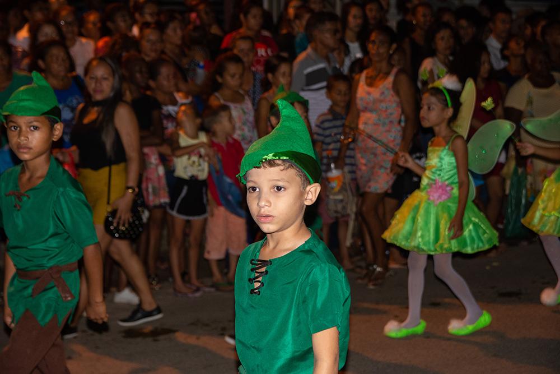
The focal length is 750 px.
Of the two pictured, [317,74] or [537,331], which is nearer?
[537,331]

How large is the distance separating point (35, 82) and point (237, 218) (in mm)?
2808

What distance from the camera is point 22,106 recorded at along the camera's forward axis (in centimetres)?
389

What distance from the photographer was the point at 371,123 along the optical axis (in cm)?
674

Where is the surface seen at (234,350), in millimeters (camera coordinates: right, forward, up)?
(-315, 5199, -1128)

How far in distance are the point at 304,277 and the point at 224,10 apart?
10306 millimetres

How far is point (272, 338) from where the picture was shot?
2779 mm

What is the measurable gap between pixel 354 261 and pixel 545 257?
1.86 m

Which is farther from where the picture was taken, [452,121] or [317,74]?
[317,74]

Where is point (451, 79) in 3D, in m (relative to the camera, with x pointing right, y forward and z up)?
(1.25, 5.49, 0.78)

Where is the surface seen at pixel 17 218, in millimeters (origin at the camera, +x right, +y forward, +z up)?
(-1349, 3875, -161)

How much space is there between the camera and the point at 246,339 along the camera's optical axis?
113 inches

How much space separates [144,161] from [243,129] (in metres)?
0.96

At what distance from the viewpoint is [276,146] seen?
2711 mm

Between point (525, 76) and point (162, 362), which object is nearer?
point (162, 362)

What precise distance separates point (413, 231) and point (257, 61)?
3.32 meters

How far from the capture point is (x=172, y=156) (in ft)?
21.3

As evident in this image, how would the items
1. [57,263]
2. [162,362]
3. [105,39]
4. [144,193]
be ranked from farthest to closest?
[105,39] > [144,193] > [162,362] > [57,263]

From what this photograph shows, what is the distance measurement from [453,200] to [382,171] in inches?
54.2

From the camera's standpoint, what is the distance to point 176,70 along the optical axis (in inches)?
280

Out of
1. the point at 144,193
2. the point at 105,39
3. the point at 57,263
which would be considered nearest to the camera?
the point at 57,263

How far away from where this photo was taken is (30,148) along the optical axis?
3910 millimetres

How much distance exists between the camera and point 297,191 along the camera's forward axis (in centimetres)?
279
